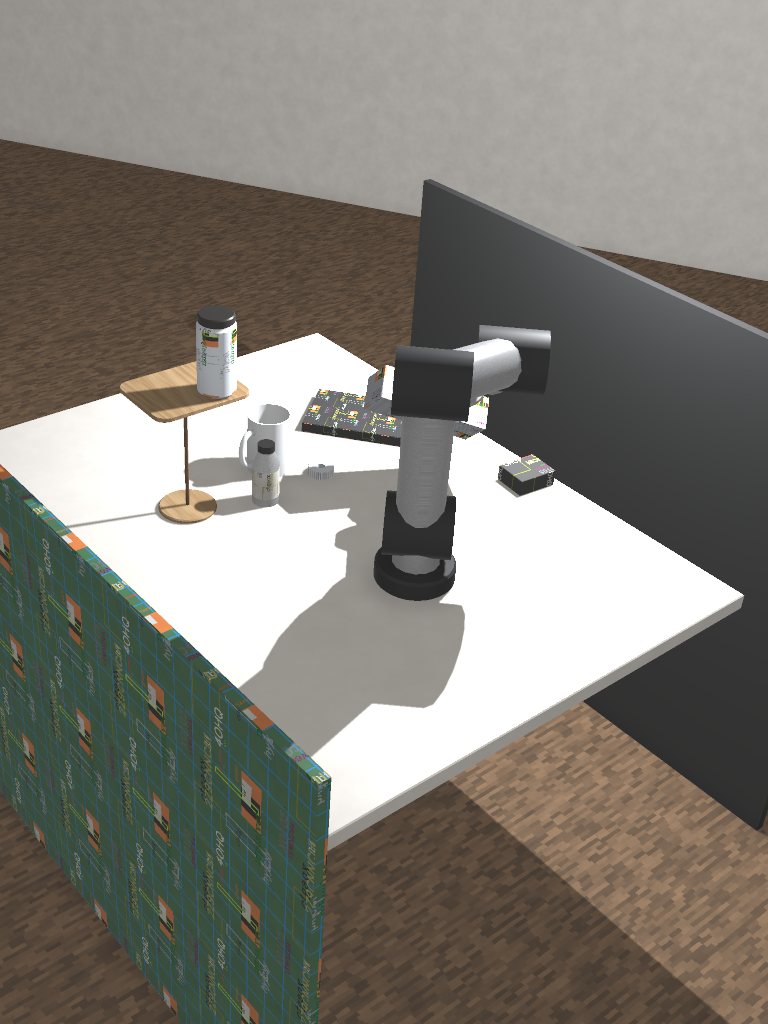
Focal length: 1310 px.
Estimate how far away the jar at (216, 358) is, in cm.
208.5
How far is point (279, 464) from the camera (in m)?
2.266
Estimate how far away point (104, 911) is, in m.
2.413
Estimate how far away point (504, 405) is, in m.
2.915
